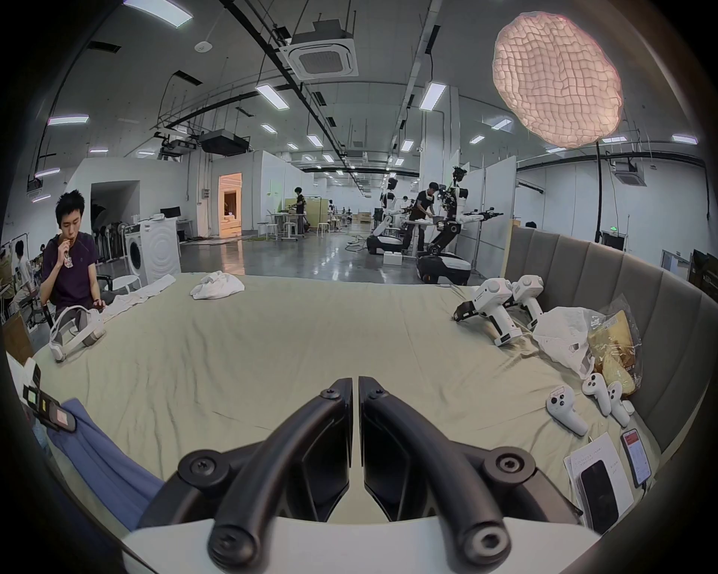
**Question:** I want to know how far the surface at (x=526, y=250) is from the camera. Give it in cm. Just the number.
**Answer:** 78.0

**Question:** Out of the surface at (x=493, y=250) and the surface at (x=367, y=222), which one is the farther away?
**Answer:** surface at (x=367, y=222)

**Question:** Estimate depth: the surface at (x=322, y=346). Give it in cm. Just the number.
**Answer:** 51.8

